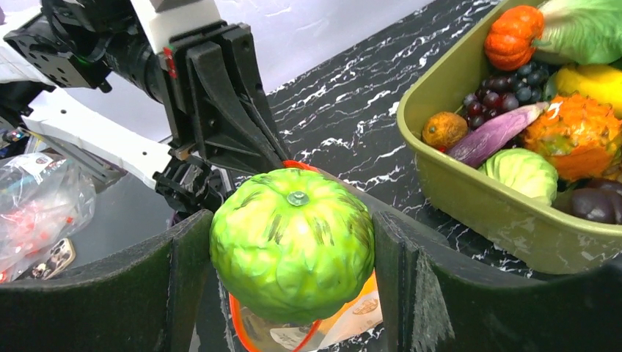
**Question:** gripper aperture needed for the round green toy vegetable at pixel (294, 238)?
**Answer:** 2.5 inches

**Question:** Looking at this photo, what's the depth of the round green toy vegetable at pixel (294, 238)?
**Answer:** 4.6 inches

